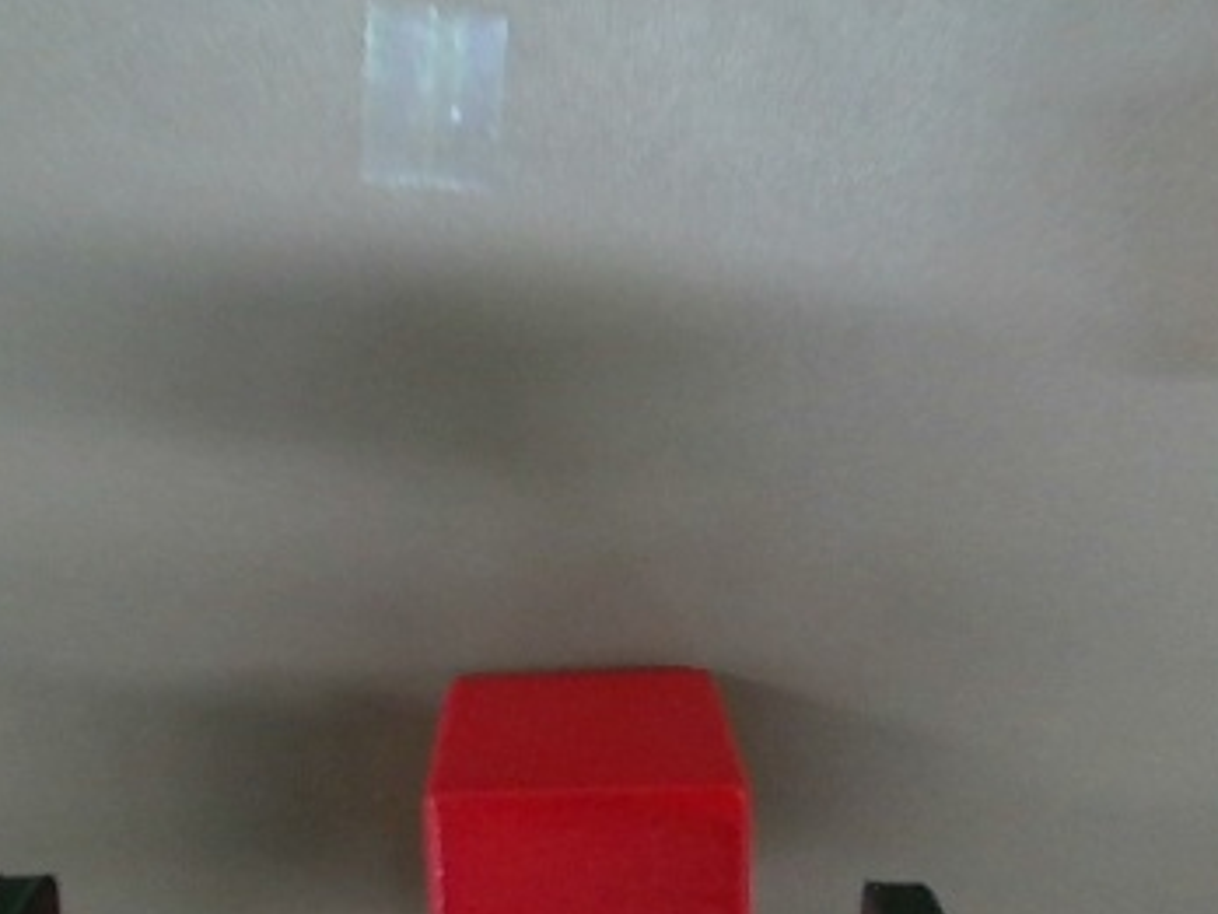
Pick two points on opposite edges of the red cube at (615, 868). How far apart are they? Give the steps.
Real size ~ 4.8 cm
Edge pixels: (429, 873), (750, 866)
Size in the image = sqrt((750 - 429)**2 + (873 - 866)**2) = 321 px
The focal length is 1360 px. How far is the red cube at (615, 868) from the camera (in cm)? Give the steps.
Distance = focal length * real size / size in the image = 1360 * 4.8 / 321 = 20.3 cm
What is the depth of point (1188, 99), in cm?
22.6
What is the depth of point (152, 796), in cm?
24.4
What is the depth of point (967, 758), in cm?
24.6
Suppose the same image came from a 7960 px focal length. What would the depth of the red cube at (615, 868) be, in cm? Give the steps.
Distance = focal length * real size / size in the image = 7960 * 4.8 / 321 = 119.0 cm
